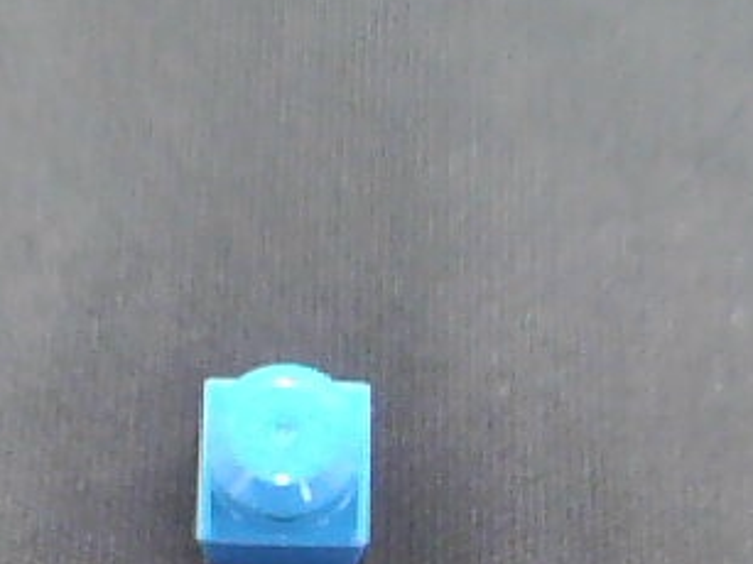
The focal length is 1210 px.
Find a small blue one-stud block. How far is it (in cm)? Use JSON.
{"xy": [288, 432], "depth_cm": 22.1}
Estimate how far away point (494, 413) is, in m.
0.27
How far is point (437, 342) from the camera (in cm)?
27.8
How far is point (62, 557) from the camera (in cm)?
26.1
